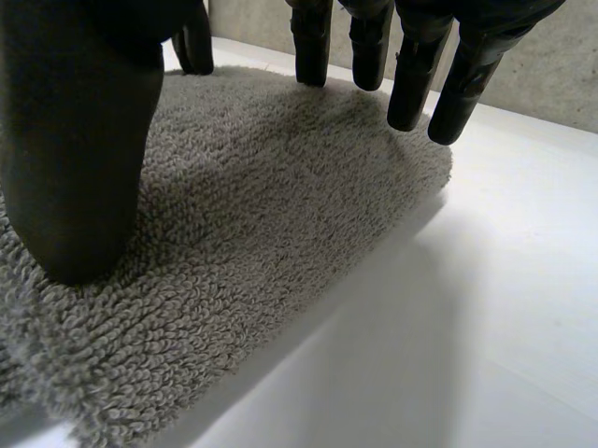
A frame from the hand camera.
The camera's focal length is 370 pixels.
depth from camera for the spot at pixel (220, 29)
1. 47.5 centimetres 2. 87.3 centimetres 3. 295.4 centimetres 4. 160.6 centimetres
2
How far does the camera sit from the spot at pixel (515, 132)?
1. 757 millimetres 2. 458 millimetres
2
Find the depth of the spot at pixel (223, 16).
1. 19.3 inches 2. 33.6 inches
2
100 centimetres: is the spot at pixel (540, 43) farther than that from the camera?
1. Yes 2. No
2
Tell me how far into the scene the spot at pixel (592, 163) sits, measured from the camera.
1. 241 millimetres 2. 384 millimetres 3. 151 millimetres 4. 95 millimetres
2
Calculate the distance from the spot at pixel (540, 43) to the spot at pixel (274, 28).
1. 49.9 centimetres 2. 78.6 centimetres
1
